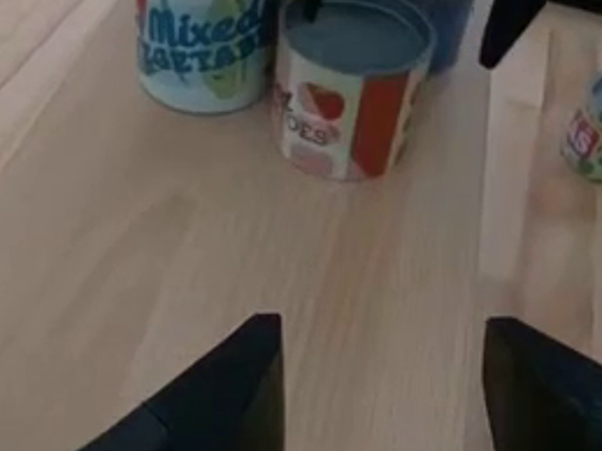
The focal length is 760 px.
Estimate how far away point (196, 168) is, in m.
0.320
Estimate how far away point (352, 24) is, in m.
0.313
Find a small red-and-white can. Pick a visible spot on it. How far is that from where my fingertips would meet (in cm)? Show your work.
Where the fingertips would meet: pixel (397, 359), depth ≈ 11.0 cm
Small red-and-white can: pixel (352, 80), depth ≈ 29.1 cm
Forward = object depth − fingertip depth = 29.1 − 11.0 = 18.1 cm
Right of the fingertips ≈ -0.1 cm
Down from the fingertips ≈ -7.6 cm
Total distance = √(forward² + right² + down²) = √(18.1² + (-0.1)² + (-7.6)²) = 19.6 cm
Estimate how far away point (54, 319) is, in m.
0.264
